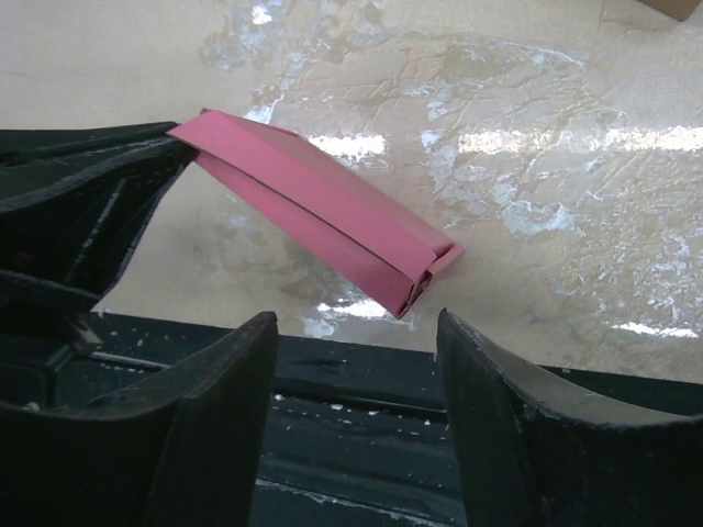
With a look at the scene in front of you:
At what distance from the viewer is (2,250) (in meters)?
0.143

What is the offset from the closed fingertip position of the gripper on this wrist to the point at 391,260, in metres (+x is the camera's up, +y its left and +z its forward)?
(0.022, -0.014, 0.023)

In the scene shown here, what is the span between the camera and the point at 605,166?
8.51 inches

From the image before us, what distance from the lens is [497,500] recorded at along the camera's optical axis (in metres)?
0.087

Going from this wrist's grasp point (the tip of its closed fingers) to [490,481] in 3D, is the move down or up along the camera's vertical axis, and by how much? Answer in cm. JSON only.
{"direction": "down", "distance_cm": 2.7}

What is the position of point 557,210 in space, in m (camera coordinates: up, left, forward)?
(0.031, -0.103, 0.225)

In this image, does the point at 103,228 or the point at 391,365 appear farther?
the point at 391,365

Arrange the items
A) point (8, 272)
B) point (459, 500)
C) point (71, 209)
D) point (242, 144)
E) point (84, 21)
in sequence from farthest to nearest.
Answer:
point (84, 21) > point (459, 500) > point (242, 144) > point (71, 209) > point (8, 272)

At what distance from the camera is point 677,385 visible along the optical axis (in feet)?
0.705

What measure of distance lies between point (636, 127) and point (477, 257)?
0.327 ft

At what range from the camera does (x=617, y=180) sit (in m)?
0.215

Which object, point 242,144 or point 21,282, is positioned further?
point 242,144

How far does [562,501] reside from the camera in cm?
6.3

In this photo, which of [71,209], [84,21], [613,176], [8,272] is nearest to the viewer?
[8,272]

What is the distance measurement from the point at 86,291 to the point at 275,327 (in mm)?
88

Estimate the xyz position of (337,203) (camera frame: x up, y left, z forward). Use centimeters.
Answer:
(2.8, 0.9, 18.0)

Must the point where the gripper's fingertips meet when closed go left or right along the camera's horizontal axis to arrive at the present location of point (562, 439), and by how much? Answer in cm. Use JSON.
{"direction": "right", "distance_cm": 2.9}

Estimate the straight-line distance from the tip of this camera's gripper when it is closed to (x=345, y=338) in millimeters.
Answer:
125

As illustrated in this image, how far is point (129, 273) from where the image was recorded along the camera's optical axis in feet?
1.061

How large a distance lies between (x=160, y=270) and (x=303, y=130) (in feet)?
0.486

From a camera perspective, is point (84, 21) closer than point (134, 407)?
No

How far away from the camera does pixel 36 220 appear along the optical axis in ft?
0.491

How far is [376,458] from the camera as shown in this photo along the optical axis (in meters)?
0.268

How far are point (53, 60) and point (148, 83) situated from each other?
0.313 feet

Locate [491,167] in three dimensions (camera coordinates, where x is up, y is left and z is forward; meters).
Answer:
(0.056, -0.071, 0.234)

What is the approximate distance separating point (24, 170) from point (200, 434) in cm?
12.0

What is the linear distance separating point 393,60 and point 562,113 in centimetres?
9.7
